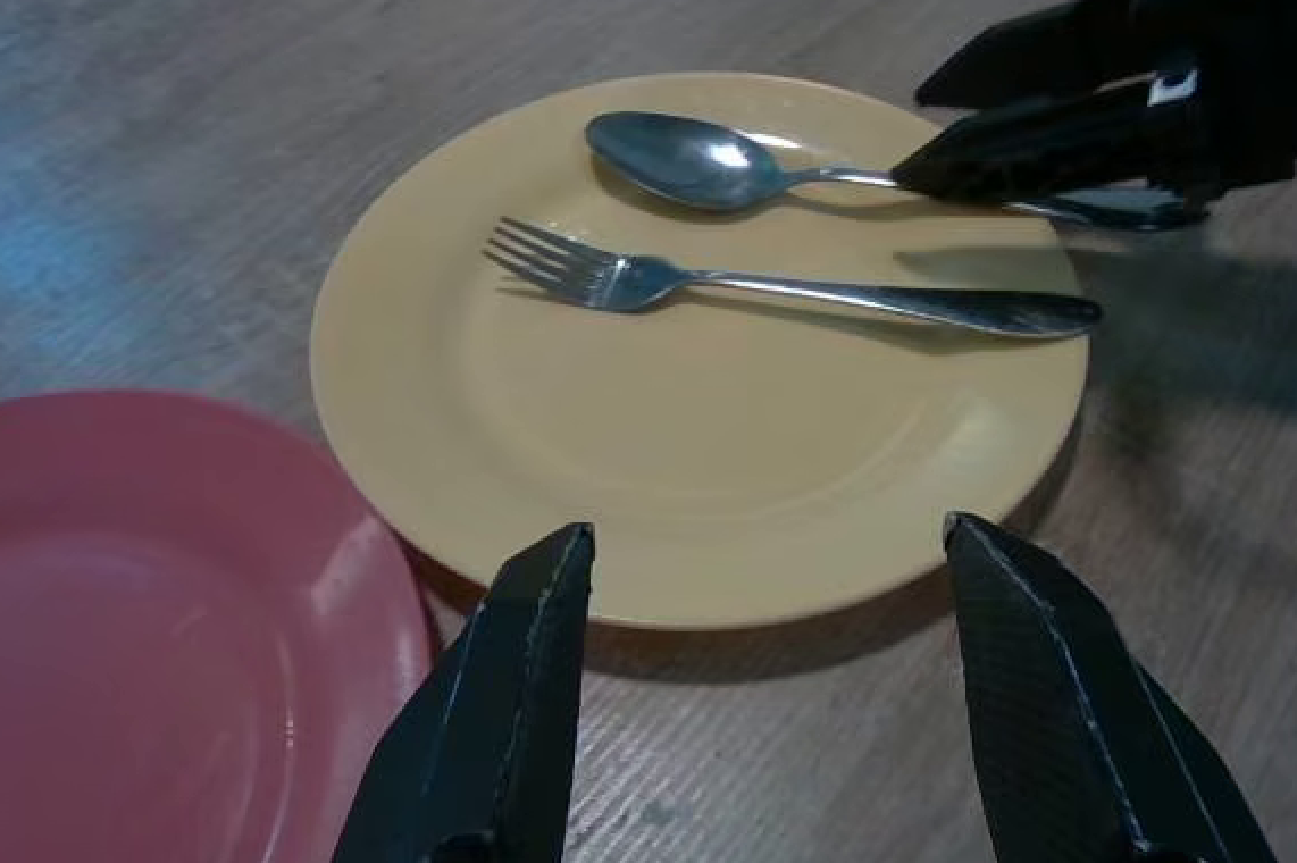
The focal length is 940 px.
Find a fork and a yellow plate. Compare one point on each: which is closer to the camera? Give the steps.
Fork: pixel (591, 275), depth: about 29.7 cm
Yellow plate: pixel (768, 457), depth: about 25.4 cm
Depths: 25.4 < 29.7
Closer: yellow plate
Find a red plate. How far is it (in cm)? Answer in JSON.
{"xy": [187, 632], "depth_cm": 22.9}
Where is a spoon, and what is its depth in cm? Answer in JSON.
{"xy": [707, 166], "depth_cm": 31.3}
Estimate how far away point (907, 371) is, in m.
0.27
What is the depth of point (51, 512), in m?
0.25
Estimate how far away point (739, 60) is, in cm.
40.2
